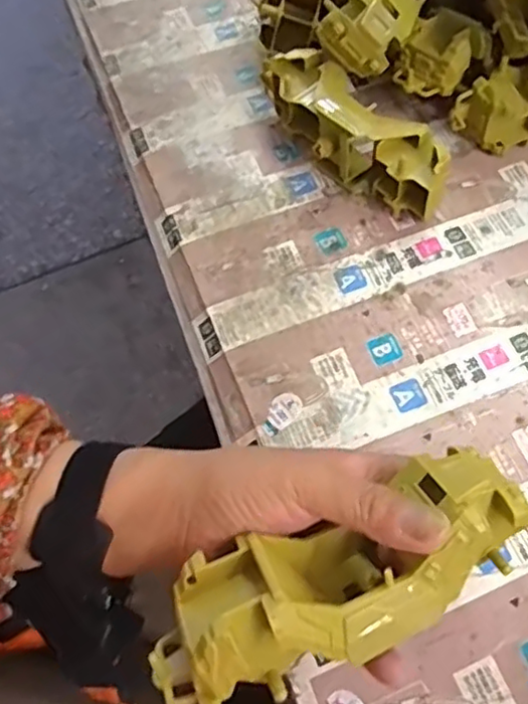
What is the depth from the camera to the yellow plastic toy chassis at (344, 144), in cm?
47.3
